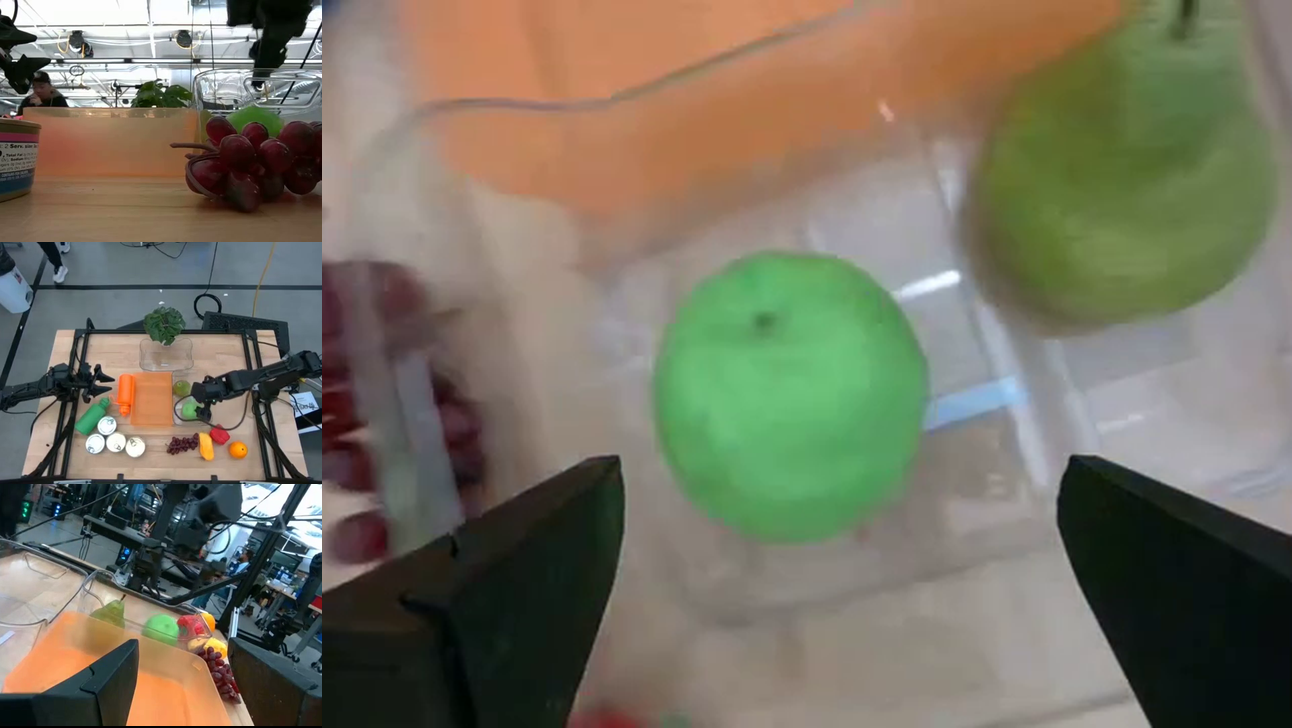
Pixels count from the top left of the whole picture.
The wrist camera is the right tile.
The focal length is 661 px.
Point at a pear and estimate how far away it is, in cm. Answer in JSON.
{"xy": [1131, 180], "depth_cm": 17.2}
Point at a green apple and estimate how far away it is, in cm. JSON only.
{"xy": [789, 395], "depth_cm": 16.1}
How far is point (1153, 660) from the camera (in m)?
0.083
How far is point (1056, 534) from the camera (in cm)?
22.7
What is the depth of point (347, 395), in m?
0.232
